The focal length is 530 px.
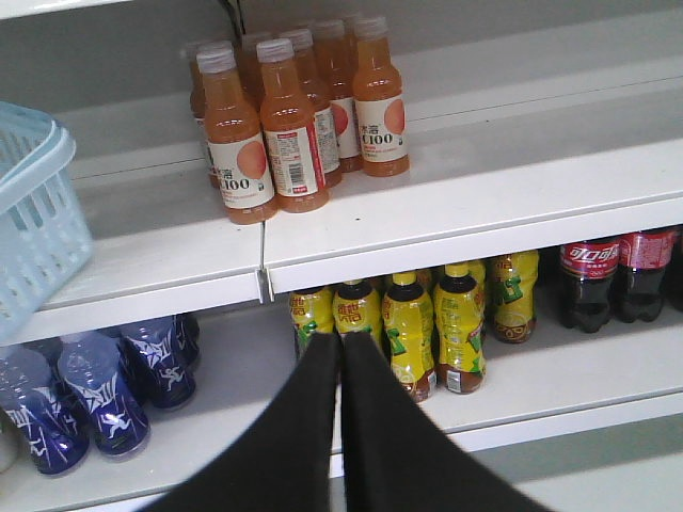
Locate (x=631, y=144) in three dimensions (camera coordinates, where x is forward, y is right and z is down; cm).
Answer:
(69.2, 38.0, -12.4)

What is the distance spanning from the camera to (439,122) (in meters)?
0.85

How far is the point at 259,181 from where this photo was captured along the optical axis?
0.63 metres

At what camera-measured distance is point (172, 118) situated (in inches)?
31.83

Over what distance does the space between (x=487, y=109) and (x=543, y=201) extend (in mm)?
309

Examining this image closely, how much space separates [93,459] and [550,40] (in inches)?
35.58

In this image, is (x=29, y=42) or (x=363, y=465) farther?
(x=29, y=42)

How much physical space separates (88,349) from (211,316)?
13.00 inches

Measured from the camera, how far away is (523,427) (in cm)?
69.6

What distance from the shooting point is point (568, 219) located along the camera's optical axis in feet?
1.83

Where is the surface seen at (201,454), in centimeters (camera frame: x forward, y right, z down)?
(72.4, -18.8, 29.4)

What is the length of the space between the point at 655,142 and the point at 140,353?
74.6 cm

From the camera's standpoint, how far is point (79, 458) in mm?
730

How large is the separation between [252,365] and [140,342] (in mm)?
198

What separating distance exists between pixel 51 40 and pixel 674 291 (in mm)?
996

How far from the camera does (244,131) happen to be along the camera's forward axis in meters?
0.59

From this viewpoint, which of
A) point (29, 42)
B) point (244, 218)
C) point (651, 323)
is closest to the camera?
point (244, 218)

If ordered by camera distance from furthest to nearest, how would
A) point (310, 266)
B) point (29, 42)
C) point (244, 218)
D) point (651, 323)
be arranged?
point (651, 323) > point (29, 42) > point (244, 218) > point (310, 266)

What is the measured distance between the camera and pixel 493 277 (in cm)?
77.6

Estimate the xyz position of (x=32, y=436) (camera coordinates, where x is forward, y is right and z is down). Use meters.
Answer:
(0.689, -0.396, 0.256)

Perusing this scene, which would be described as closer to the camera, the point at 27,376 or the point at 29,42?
the point at 27,376

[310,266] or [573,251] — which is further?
[573,251]

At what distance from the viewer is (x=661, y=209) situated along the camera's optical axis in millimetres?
564
